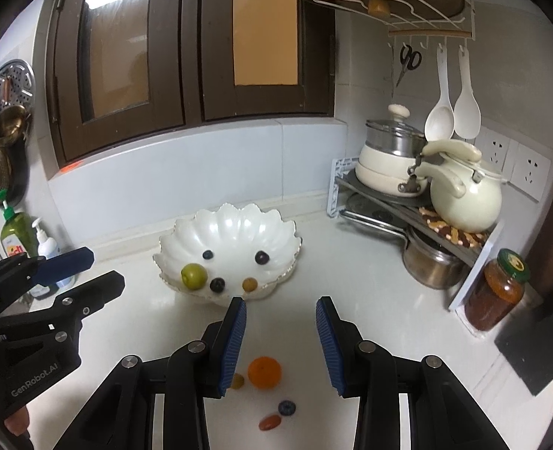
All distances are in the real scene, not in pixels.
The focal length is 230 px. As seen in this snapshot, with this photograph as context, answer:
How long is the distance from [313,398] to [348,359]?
247mm

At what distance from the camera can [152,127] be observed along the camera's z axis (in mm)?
456

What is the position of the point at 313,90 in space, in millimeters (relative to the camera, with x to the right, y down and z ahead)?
(98, -365, 545)

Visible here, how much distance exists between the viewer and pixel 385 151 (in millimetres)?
420

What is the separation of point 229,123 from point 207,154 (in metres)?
0.10

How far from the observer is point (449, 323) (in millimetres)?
310

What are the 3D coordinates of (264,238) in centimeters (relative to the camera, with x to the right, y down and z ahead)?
(-2.6, 3.0, 50.7)

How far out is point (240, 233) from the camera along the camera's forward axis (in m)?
0.53

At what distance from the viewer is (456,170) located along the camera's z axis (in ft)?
0.98

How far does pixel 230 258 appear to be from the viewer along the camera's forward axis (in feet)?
1.57

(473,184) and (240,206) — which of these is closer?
(473,184)

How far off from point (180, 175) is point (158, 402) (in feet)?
1.45

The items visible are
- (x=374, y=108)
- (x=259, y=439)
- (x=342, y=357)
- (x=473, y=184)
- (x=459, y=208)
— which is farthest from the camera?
(x=374, y=108)

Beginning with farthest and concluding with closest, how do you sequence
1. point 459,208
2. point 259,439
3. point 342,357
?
1. point 459,208
2. point 259,439
3. point 342,357

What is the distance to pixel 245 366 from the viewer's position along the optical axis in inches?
11.15

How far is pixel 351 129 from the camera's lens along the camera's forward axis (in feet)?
1.87

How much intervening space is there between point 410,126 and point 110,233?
73.4cm

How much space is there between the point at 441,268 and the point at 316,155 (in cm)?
40.0

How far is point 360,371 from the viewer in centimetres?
6.5

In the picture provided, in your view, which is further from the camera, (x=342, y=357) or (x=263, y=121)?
(x=263, y=121)

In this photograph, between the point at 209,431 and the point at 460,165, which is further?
the point at 460,165

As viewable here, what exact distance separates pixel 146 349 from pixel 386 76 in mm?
825

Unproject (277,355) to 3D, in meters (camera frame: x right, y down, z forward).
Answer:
(0.000, 0.189, 0.300)
